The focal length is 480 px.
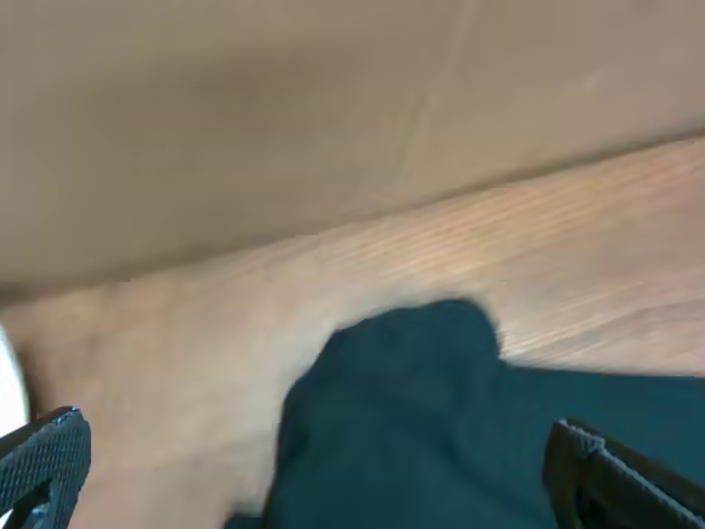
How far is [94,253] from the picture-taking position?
0.37m

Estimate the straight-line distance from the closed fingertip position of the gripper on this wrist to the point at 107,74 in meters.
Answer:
0.21

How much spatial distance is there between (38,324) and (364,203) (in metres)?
0.30

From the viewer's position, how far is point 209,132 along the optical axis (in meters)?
0.28

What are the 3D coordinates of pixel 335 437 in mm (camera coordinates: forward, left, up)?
(364, 13, -132)

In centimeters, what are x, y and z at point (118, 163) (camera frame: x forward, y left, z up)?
(28.5, 14.5, 6.2)

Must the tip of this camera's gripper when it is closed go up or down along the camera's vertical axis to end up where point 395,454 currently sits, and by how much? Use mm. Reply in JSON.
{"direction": "down", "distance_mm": 109}

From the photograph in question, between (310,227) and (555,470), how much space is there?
0.36m

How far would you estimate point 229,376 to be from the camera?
15.10 inches

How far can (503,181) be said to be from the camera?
48.1cm

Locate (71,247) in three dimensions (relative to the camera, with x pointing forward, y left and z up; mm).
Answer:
(355, 219, 13)

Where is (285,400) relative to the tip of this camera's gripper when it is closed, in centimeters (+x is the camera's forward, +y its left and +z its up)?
(28.3, 4.6, -7.4)

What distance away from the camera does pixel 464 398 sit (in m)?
0.38

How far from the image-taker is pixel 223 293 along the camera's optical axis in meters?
0.42

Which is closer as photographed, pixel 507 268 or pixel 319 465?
pixel 319 465

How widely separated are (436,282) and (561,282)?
11.1 cm

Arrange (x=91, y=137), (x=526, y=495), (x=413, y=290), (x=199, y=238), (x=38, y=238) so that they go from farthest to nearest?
(x=413, y=290) > (x=199, y=238) > (x=526, y=495) > (x=38, y=238) > (x=91, y=137)

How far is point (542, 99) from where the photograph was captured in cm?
37.1

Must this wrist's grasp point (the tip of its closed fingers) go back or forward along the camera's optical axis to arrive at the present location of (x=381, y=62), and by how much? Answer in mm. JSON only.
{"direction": "forward", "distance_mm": 183}

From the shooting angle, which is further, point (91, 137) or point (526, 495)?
point (526, 495)

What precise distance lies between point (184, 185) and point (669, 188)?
0.46 metres

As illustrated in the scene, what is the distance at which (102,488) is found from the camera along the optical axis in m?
0.34

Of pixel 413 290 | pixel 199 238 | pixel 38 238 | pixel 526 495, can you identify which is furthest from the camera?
pixel 413 290

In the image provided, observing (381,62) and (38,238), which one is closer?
(381,62)

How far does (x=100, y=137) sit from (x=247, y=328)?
0.650ft

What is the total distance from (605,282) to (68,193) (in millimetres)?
437

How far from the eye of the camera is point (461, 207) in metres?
0.47
